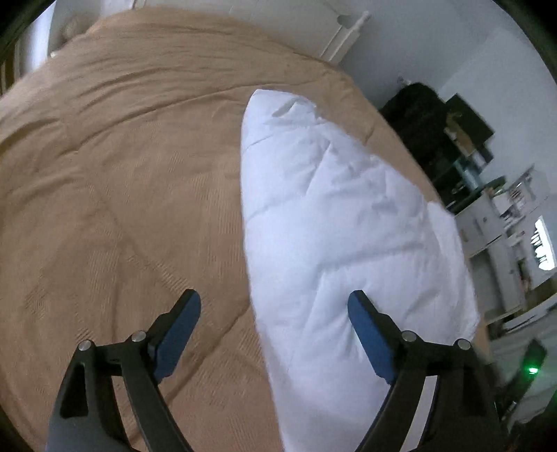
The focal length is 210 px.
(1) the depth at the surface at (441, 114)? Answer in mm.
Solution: 1012mm
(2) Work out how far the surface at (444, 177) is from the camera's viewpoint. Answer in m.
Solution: 1.237m
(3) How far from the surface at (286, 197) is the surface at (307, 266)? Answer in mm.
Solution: 53mm
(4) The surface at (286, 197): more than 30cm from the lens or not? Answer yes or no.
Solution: No
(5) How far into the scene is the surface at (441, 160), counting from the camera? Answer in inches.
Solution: 47.7in
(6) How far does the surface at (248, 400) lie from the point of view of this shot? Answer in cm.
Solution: 12.0cm
